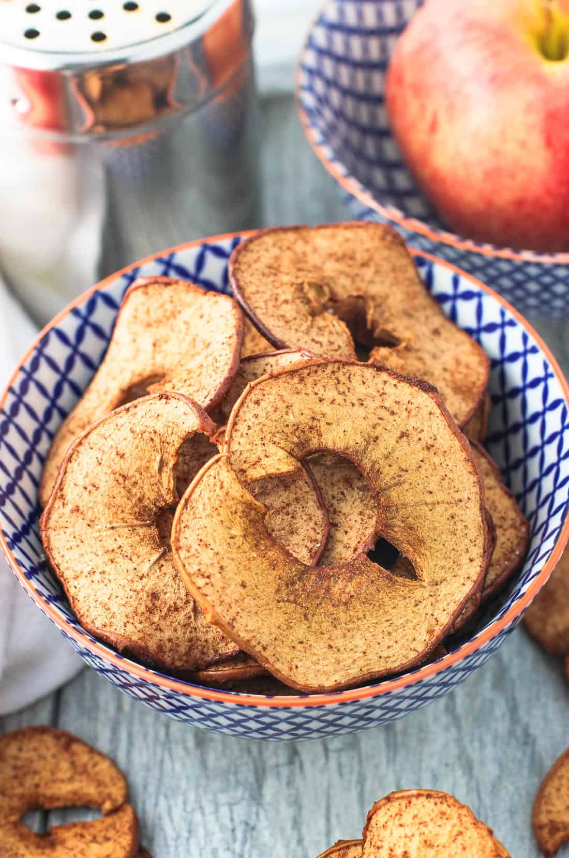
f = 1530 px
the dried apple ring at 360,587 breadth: 63 mm
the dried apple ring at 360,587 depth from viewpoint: 292 mm
